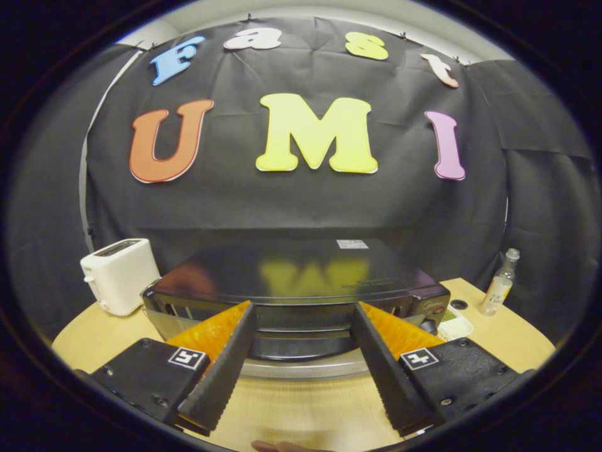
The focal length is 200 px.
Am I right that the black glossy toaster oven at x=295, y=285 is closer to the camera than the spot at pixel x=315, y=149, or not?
Yes
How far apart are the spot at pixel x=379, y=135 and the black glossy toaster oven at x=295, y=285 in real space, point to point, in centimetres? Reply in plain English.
Between the spot at pixel x=379, y=135 and the black glossy toaster oven at x=295, y=285, the distance is 57.0 cm.
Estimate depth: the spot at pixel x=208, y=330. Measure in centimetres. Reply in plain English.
The camera is separated from the spot at pixel x=208, y=330 by 9.5 cm.
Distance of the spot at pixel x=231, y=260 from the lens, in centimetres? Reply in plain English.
The spot at pixel x=231, y=260 sits 26.9 cm from the camera.
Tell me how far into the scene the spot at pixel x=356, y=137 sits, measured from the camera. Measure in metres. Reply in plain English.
The range from the camera to the spot at pixel x=356, y=137 is 0.530 m.
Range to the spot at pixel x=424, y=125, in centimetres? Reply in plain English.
The spot at pixel x=424, y=125 has a depth from the camera of 51.6 cm.
